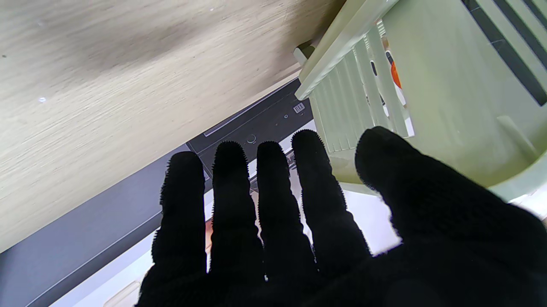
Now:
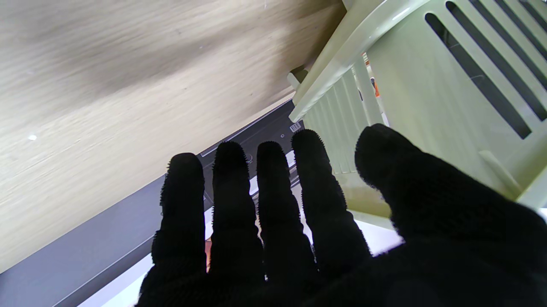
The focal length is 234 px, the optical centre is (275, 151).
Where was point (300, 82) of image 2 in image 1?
[307, 58]
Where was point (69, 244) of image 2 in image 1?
[76, 221]
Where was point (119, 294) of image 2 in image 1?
[126, 269]
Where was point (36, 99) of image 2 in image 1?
[46, 55]
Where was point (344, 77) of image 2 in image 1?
[356, 48]
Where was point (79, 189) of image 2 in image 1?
[86, 161]
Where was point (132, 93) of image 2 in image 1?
[140, 57]
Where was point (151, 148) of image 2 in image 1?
[157, 122]
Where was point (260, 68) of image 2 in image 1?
[268, 40]
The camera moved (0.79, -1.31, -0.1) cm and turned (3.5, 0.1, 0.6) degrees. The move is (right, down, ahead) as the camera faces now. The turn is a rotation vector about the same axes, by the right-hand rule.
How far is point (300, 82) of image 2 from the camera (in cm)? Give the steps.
Same point in image 1: (307, 58)
Lens distortion: small
Corrected for the turn = (307, 58) rotated by (-3.5, -0.1, -0.6) degrees = (305, 74)
Shift in y = 74 − 82 = -8 px, too small to triangulate
Depth by eye ≈ 35.6 cm
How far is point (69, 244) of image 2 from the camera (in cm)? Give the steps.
Same point in image 1: (76, 221)
Lens distortion: small
Corrected for the turn = (76, 221) rotated by (-3.5, -0.1, -0.6) degrees = (72, 239)
Shift in y = 239 − 244 = -5 px, too small to triangulate
Depth by eye ≈ 50.9 cm
